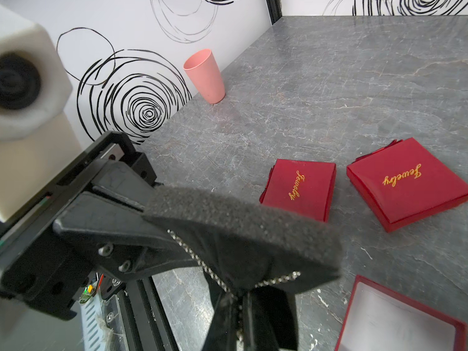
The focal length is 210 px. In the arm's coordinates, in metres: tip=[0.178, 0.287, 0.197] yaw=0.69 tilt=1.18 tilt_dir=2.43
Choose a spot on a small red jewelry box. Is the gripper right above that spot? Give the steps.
Small red jewelry box: at (395, 332)
Going straight down, the gripper lands at: (304, 334)
Error right in the image: about 0.086 m
Error up in the image: about 0.000 m
Image right, in the arm's axes = (cos(yaw), sin(yaw)) = (cos(0.69), sin(0.69)) = (0.771, 0.637)
Image up, in the arm's axes = (-sin(yaw), cos(yaw)) = (-0.637, 0.771)
Move = error right * image right + error up * image up = 0.086 * (0.771, 0.637) + 0.000 * (-0.637, 0.771) = (0.066, 0.055) m
Goal = tip + move = (0.178, 0.287) + (0.066, 0.055) = (0.244, 0.342) m
Distance to move = sqrt(0.066^2 + 0.055^2) = 0.086 m
Lined up (within 0.02 m)? 0.086 >= 0.02, so no
